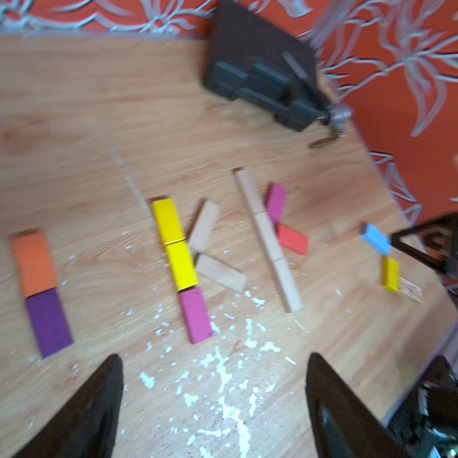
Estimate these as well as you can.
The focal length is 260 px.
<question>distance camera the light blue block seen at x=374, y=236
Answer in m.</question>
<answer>0.523</answer>
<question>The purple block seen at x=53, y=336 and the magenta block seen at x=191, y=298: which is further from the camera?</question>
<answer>magenta block</answer>
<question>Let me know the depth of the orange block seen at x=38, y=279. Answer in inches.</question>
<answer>10.8</answer>
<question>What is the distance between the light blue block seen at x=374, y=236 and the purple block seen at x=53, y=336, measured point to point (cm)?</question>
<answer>56.1</answer>
